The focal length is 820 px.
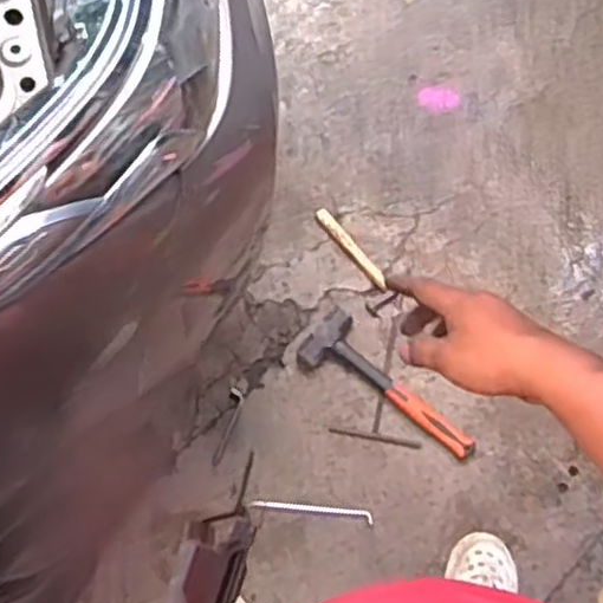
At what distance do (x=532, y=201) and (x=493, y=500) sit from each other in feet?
1.999

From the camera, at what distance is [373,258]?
5.511 feet

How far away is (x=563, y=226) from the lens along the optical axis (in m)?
1.679

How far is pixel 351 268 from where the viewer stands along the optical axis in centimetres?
165.5

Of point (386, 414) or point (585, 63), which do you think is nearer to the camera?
point (386, 414)

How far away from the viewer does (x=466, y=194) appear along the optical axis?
1705mm

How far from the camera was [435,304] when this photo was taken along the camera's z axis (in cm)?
67.1

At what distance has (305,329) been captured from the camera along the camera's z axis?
1.621 m

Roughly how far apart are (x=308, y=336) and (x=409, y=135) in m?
0.490

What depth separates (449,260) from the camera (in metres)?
1.680

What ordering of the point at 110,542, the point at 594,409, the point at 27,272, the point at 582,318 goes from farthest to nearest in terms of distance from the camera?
the point at 582,318 > the point at 110,542 > the point at 27,272 > the point at 594,409

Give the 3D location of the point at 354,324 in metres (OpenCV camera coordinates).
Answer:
(0.103, 0.045, 1.610)

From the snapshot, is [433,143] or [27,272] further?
[433,143]

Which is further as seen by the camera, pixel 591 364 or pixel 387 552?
pixel 387 552

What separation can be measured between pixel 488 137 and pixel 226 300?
712 millimetres

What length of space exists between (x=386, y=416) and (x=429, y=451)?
4.15 inches

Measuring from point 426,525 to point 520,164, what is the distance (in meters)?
0.756

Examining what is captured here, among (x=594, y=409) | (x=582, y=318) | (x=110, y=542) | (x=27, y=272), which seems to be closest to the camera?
(x=594, y=409)

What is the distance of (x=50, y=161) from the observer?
0.641 meters

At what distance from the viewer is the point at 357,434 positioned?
159.8 cm

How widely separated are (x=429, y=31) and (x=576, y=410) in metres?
1.405

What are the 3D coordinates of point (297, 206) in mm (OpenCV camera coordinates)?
(-9, -197, 1687)

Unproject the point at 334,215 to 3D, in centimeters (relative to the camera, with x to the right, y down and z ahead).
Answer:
(6.7, -17.7, 168.7)
